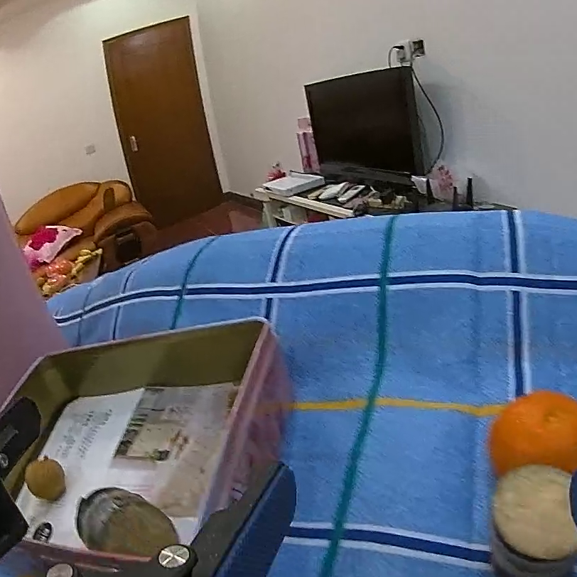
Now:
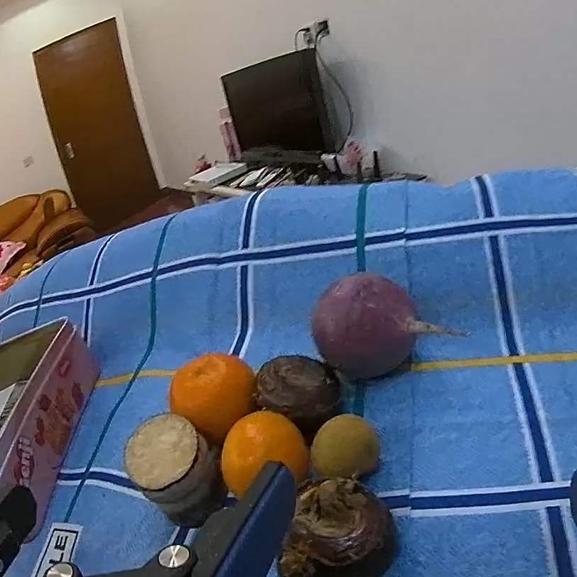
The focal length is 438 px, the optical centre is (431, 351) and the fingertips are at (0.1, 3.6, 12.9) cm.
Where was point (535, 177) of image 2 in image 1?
out of view
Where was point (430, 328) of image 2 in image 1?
out of view
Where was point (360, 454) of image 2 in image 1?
out of view
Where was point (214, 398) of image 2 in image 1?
[575, 445]
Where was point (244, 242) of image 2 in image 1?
[513, 266]
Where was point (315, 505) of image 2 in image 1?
out of view
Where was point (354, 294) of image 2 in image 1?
out of view
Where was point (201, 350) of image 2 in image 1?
[467, 382]
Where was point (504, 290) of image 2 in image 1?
out of view
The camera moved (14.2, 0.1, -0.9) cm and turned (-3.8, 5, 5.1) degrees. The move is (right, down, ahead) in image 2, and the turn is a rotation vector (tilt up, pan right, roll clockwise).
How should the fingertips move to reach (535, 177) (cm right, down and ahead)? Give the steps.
In image 1: out of view, so can't triangulate
Estimated depth ≈ 25.1 cm
Right of the camera ≈ 6.5 cm
Down from the camera ≈ -10.8 cm
From the fingertips = (right, down, depth) - fingertips = (6.5, -10.8, 25.1) - (0.1, 3.6, 12.9) = (6.4, -14.4, 12.2) cm
Between the fingers? no
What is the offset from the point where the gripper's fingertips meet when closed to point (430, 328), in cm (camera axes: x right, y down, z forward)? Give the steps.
In image 1: out of view, so can't triangulate
Estimated depth ≈ 20.6 cm
Right of the camera = (x - centre x) × depth / focal length = (430 - 431) × 20.6 / 438 = 0.0 cm
Down from the camera = (y - centre y) × depth / focal length = (328 - 351) × 20.6 / 438 = -1.1 cm
From the fingertips = (right, down, depth) - fingertips = (0.0, -1.1, 20.6) - (0.1, 3.6, 12.9) = (-0.1, -4.7, 7.7) cm
Between the fingers? no
